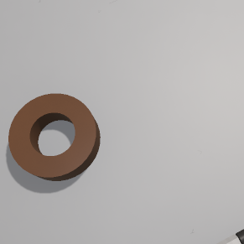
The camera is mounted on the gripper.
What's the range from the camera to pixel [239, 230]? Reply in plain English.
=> The camera is 266 mm from pixel [239, 230].
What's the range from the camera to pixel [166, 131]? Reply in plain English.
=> The camera is 293 mm from pixel [166, 131].
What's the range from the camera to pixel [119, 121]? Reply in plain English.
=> The camera is 299 mm from pixel [119, 121].
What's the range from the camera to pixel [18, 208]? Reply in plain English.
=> The camera is 289 mm from pixel [18, 208].
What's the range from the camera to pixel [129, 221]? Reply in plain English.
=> The camera is 277 mm from pixel [129, 221].
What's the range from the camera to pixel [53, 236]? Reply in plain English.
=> The camera is 280 mm from pixel [53, 236].
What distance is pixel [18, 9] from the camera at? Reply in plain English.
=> It's about 337 mm away.
